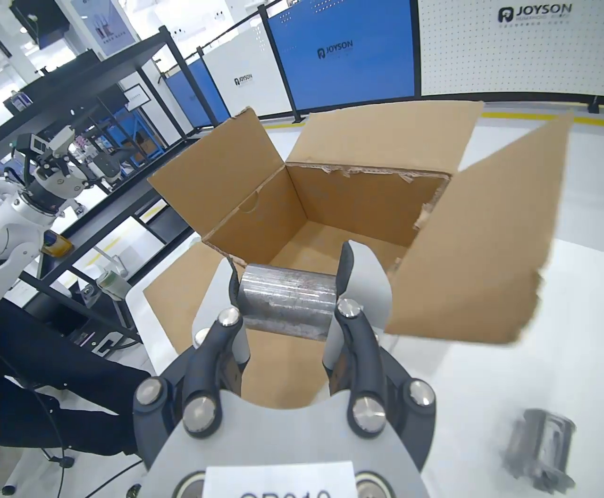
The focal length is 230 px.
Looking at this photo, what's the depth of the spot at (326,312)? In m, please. 0.110 metres.
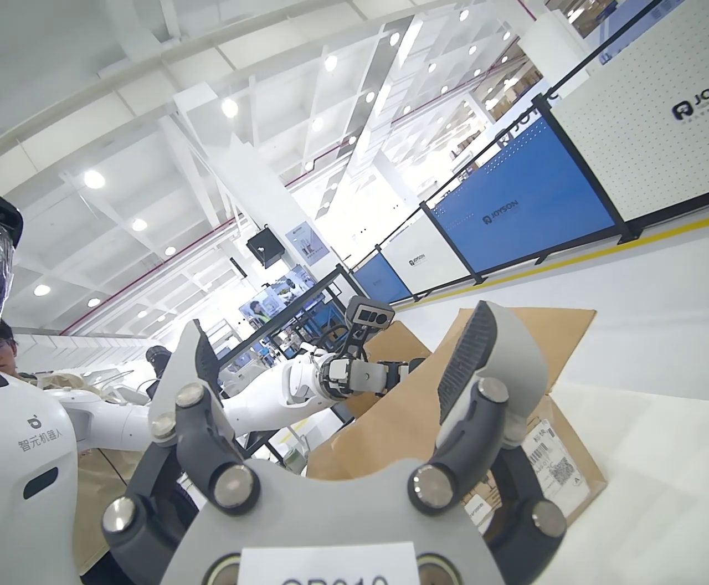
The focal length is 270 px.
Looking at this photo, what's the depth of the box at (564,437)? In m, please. 0.312 metres.
